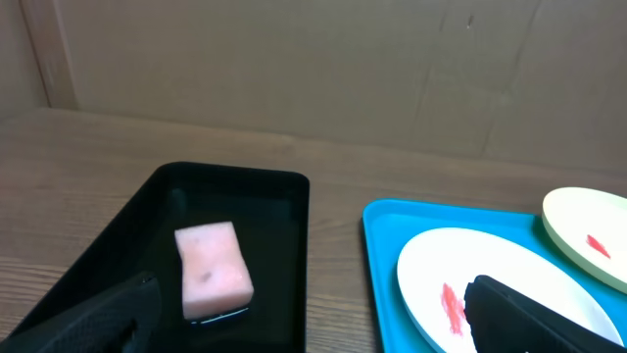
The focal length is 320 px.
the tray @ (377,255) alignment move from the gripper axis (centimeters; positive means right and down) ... 7.0, 16.1
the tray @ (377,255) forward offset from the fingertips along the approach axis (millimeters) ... 210
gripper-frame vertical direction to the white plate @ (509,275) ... down
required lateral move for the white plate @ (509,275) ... right
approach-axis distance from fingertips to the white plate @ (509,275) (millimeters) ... 190
